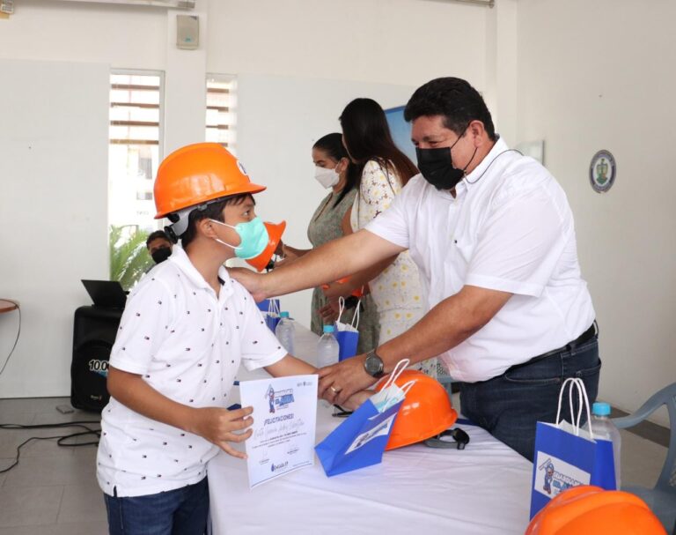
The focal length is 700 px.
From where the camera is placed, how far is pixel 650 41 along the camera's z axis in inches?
186

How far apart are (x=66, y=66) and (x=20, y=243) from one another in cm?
142

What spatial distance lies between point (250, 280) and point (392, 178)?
92cm

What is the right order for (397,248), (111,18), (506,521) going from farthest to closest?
1. (111,18)
2. (397,248)
3. (506,521)

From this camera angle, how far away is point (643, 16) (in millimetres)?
4797

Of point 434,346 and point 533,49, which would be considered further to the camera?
point 533,49

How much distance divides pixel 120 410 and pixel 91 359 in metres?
3.70

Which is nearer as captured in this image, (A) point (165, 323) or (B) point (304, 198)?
(A) point (165, 323)

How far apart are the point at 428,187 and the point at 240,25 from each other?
14.1 feet

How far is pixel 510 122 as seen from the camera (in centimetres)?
645

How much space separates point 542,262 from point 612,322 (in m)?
3.78

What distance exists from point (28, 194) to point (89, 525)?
3.14m

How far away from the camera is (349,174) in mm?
3363

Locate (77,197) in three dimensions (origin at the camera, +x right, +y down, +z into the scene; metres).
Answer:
(-2.06, -0.55, 5.55)

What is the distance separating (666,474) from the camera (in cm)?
239

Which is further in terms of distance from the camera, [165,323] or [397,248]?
[397,248]

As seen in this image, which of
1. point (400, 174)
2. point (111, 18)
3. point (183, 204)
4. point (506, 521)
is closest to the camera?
point (506, 521)

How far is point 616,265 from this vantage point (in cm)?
513

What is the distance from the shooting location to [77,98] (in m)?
5.48

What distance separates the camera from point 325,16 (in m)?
6.03

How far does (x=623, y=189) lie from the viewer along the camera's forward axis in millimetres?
5020

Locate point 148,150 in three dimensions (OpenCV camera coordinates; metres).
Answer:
(-1.58, -0.98, 5.84)

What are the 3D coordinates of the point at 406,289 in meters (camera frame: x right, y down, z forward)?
(0.28, 0.09, 2.88)
